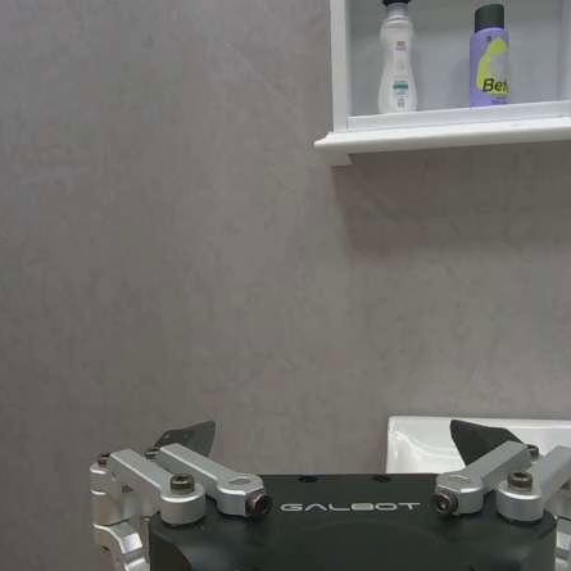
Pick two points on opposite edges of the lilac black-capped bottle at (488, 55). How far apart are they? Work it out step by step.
True size ≈ 4.4 cm
Opposite edges: (470, 55), (508, 55)
Apparent size = 508 - 470 = 38 px
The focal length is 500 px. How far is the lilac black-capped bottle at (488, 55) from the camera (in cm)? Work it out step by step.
Depth = focal length · true size / apparent size = 500 · 4.4 / 38 = 57.9 cm
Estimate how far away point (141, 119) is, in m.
0.755
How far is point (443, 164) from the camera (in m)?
0.681
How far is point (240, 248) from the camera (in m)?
0.752
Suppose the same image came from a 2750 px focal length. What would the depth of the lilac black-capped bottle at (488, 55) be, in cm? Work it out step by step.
Depth = focal length · true size / apparent size = 2750 · 4.4 / 38 = 318.4 cm
